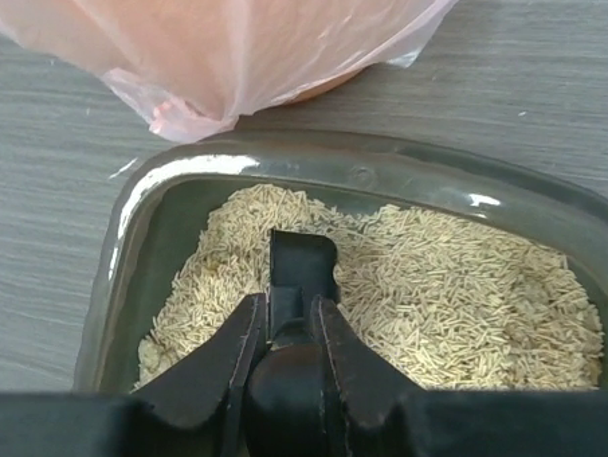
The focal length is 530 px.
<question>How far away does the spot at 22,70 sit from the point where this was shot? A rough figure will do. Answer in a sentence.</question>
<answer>The spot at 22,70 appears at a camera distance of 404 millimetres.</answer>
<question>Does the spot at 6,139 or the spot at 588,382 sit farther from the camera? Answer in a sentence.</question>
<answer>Of the spot at 6,139 and the spot at 588,382, the more distant from the viewpoint is the spot at 6,139.</answer>
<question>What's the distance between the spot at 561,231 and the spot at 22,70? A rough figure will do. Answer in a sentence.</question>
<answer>As the crow flies, the spot at 561,231 to the spot at 22,70 is 399 millimetres.</answer>
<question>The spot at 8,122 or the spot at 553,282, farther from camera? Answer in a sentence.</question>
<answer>Measured from the camera, the farther of the spot at 8,122 and the spot at 553,282 is the spot at 8,122.</answer>
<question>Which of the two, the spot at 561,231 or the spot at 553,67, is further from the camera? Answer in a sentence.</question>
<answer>Of the spot at 561,231 and the spot at 553,67, the one with the larger depth is the spot at 553,67.</answer>
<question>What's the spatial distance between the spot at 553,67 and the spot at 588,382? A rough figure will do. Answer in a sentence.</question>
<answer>Measured in 3D, the distance from the spot at 553,67 to the spot at 588,382 is 167 millimetres.</answer>
